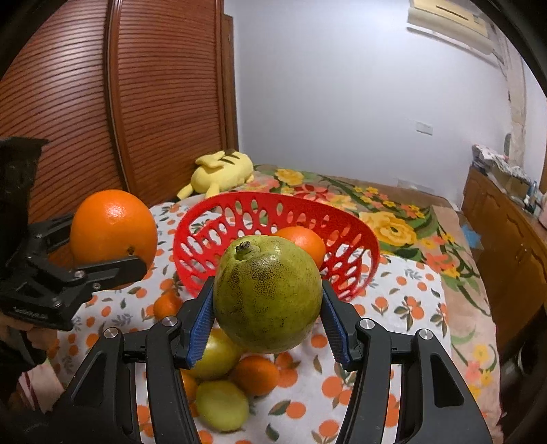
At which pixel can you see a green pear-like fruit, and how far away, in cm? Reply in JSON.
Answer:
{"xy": [268, 293], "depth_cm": 7.6}

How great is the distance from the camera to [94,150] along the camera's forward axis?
0.572 meters

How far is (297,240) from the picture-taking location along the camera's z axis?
0.270 m

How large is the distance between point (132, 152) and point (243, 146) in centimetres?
175.9

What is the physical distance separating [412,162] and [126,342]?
7.321 feet

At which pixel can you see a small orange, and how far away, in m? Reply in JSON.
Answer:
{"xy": [256, 374], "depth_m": 0.161}

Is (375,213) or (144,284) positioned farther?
(375,213)

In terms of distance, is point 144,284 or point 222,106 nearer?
point 144,284

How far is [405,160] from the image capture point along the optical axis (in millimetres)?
1643

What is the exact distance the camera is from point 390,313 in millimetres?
247

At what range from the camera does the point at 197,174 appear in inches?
39.45

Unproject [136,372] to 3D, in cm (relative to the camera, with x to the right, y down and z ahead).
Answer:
(-16.2, 18.1, 17.5)

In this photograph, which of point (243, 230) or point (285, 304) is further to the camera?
point (243, 230)

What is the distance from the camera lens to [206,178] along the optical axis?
3.237ft

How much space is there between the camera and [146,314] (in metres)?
0.250

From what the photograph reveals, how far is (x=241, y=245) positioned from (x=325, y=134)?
209.1 cm

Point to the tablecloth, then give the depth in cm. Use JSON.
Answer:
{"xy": [403, 307], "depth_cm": 25.0}

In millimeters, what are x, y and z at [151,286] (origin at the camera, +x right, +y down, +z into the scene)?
(-188, 97, 296)

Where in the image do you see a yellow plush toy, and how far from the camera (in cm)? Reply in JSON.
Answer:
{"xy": [222, 168], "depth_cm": 104.5}

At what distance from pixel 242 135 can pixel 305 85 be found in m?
0.925

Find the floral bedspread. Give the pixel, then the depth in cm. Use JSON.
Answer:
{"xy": [386, 218], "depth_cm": 95.0}

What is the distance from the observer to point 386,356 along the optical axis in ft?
0.179
